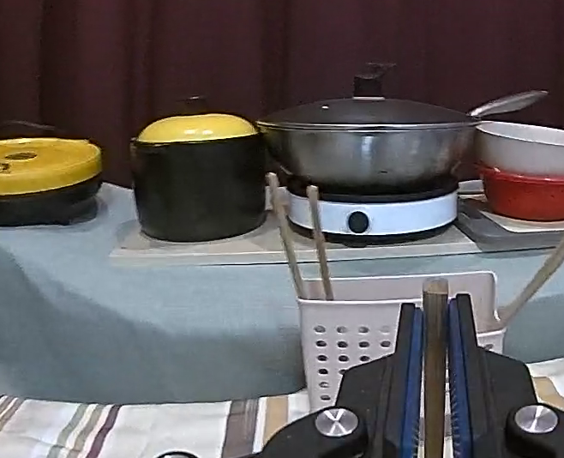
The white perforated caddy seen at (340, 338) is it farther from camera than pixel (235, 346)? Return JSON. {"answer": false}
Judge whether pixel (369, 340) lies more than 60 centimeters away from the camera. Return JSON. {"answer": false}
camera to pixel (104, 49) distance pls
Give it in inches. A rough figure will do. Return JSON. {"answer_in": 42}
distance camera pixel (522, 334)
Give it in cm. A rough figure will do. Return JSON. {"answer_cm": 60}
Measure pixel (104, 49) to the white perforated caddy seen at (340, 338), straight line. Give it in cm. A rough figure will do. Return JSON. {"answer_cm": 91}
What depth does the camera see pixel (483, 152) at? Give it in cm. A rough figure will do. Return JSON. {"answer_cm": 75}
